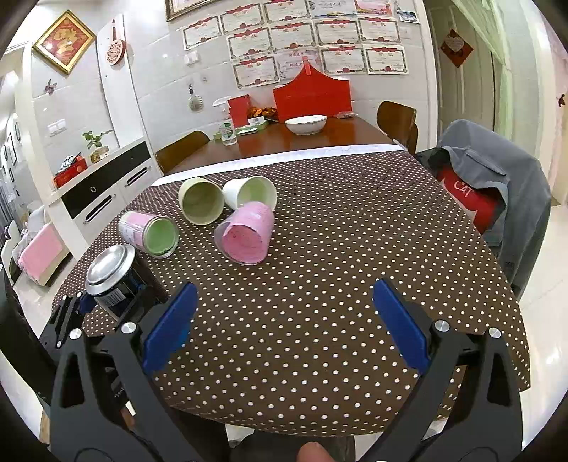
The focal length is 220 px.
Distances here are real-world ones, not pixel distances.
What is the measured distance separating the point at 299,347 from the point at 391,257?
15.4cm

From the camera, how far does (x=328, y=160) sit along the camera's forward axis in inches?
21.14

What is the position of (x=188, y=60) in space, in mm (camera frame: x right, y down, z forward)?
(-663, -1087, 1096)

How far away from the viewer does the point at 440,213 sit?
0.28 m

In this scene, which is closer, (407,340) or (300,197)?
(407,340)

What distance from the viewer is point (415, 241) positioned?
0.840 feet

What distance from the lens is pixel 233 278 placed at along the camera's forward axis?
267 millimetres

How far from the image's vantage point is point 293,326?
0.649 ft

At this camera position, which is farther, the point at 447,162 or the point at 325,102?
the point at 325,102

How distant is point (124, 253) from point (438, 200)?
1.442 feet

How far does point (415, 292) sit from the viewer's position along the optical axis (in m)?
0.20

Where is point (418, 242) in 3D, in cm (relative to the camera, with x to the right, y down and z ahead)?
(17.8, 3.1, 25.5)

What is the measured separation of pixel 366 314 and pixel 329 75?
1.37m

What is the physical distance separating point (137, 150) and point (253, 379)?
1.77 metres

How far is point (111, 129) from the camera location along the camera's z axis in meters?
1.33

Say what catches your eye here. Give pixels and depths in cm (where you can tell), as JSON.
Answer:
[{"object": "pink-and-green cup", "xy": [151, 231], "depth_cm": 30.0}, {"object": "pink cup", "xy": [247, 233], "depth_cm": 25.9}, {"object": "grey jacket", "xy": [497, 185]}, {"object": "white cup", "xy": [250, 194], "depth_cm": 35.7}, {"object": "white bowl", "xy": [305, 123], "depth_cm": 76.5}, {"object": "pale green cup", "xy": [201, 206], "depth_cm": 40.0}]

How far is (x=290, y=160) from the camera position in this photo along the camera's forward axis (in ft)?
1.92

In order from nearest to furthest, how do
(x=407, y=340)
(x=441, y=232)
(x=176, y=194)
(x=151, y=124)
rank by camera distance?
1. (x=407, y=340)
2. (x=441, y=232)
3. (x=176, y=194)
4. (x=151, y=124)
